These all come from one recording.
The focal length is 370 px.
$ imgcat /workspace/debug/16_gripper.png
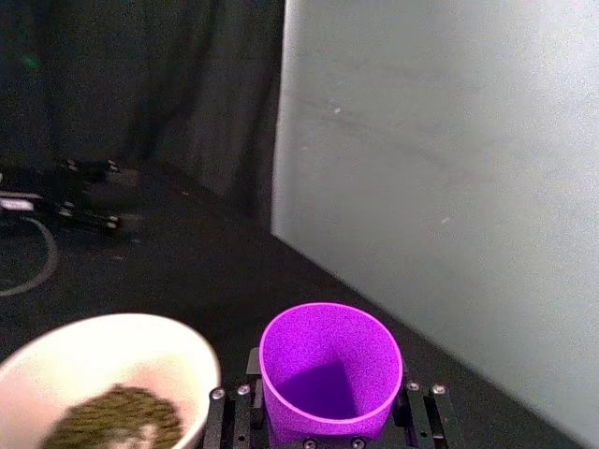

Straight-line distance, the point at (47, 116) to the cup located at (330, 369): eight hundred fifty-nine millimetres.
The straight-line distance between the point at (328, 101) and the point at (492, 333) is six hundred four millimetres.
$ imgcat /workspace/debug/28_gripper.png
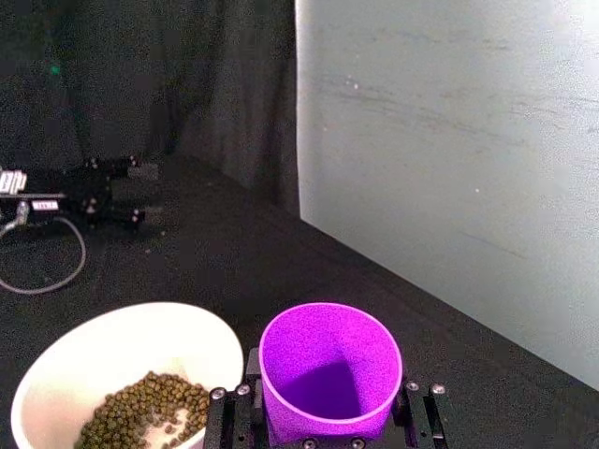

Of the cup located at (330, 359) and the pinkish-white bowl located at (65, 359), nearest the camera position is the cup.
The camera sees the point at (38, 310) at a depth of four hundred seven millimetres.
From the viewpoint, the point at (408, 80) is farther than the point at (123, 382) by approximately four hundred thirty-two millimetres.
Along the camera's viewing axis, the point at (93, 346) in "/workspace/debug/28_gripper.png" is two hundred sixty-eight millimetres out.
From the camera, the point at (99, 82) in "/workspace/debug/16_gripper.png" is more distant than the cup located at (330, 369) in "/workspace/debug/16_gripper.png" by six hundred eighteen millimetres.
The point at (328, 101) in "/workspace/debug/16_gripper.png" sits eight hundred sixty-eight millimetres from the camera.
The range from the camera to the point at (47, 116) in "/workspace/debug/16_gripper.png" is seven hundred sixty-five millimetres.
